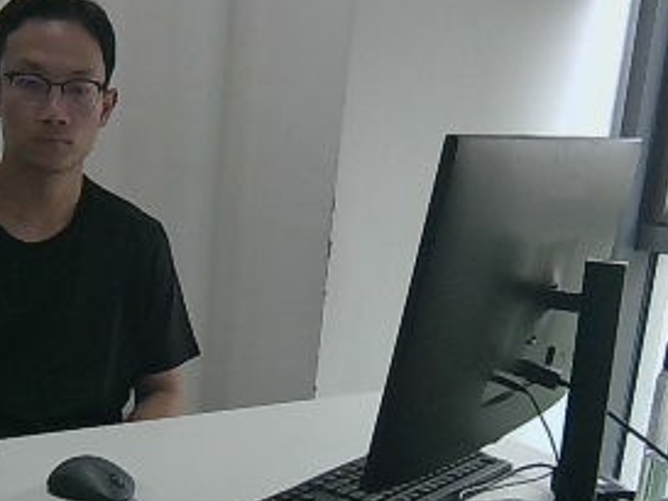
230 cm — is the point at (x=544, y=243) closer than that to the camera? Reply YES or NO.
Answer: YES
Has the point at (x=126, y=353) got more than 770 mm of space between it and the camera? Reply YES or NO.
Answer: YES
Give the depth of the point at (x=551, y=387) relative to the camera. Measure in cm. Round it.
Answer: Somewhere near 122 cm.
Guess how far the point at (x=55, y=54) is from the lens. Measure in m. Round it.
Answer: Looks like 1.63 m.
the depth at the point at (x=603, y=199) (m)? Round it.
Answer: Estimated at 1.28 m.
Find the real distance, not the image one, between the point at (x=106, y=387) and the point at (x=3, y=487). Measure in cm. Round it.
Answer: Around 50 cm, point to point.
